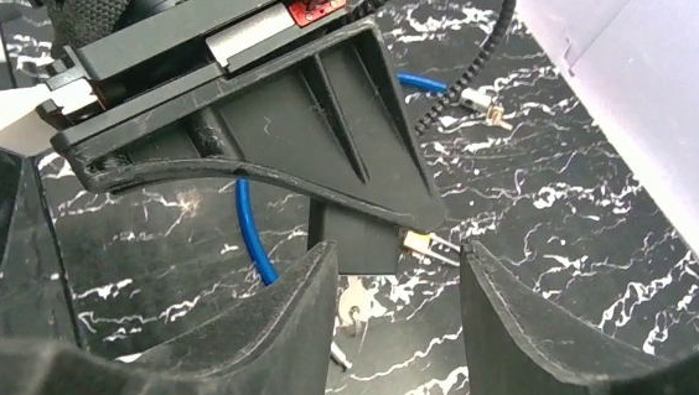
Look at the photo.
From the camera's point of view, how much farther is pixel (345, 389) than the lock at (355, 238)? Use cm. 29.0cm
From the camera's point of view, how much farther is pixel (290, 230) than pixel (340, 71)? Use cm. 36.8cm
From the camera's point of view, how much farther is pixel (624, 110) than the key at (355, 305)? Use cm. 22.7cm
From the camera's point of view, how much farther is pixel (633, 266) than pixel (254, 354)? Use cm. 57.4cm
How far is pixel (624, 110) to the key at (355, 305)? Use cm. 51.6cm
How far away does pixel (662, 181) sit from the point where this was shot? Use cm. 72.5cm
